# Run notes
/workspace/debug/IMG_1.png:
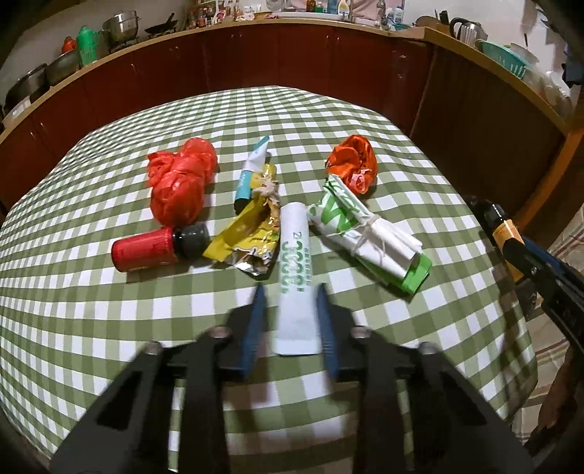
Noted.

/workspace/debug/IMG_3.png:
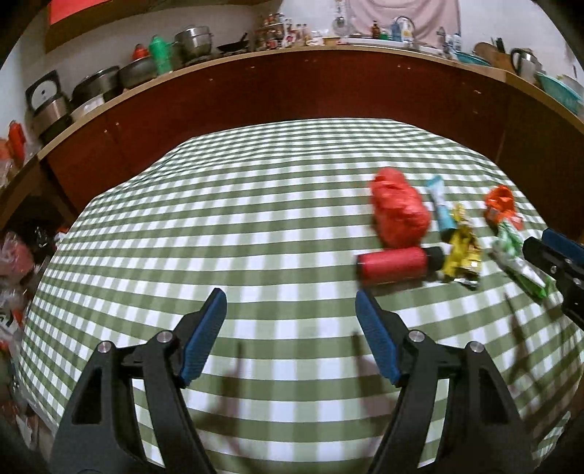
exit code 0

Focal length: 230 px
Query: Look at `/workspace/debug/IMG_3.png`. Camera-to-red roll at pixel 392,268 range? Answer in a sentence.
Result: The camera sees the red roll at pixel 392,268 at a depth of 14.5 cm.
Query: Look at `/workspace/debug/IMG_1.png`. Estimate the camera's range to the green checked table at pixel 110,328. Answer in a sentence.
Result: The distance between the lens and the green checked table at pixel 110,328 is 10.6 cm.
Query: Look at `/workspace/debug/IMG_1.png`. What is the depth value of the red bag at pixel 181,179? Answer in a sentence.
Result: The red bag at pixel 181,179 has a depth from the camera of 13.0 cm.
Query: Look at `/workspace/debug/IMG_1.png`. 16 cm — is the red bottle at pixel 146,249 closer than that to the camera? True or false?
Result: true
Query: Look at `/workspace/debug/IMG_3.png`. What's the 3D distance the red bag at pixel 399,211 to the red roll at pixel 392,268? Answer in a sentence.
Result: The distance separating the red bag at pixel 399,211 and the red roll at pixel 392,268 is roughly 4.5 cm.
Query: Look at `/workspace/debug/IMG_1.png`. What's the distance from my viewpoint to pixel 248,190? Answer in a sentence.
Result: The estimated depth of pixel 248,190 from the camera is 15.8 cm.
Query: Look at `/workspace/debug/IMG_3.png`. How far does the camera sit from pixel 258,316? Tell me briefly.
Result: The camera sees pixel 258,316 at a depth of 15.4 cm.
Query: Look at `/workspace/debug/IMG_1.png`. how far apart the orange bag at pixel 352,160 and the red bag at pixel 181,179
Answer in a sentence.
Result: The vector from the orange bag at pixel 352,160 to the red bag at pixel 181,179 has a length of 12.1 cm.
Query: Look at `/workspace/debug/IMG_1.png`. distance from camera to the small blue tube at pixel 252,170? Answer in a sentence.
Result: Measured from the camera, the small blue tube at pixel 252,170 is 17.3 cm away.
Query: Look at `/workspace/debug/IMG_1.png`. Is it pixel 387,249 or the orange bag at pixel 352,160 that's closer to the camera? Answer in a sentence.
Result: Weighing pixel 387,249 against the orange bag at pixel 352,160 for camera distance, the nearer is pixel 387,249.
